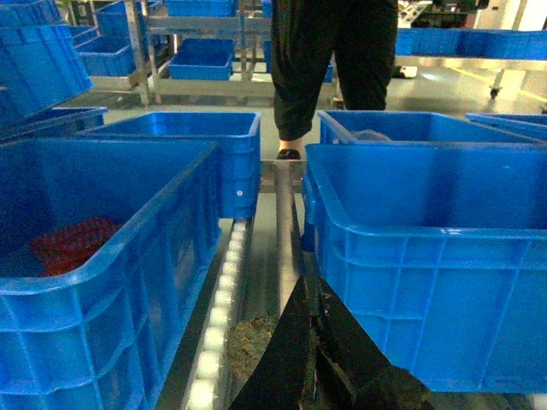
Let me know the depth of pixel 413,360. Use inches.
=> Roughly 11.6 in from the viewpoint.
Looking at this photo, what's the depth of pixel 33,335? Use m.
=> It's roughly 0.197 m from the lens.
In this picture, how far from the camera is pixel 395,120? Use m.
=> It's 0.982 m away.
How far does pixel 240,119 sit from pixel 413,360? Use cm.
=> About 82.2 cm apart.
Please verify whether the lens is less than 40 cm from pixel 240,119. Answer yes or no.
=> No
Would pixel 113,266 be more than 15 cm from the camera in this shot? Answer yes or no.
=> Yes
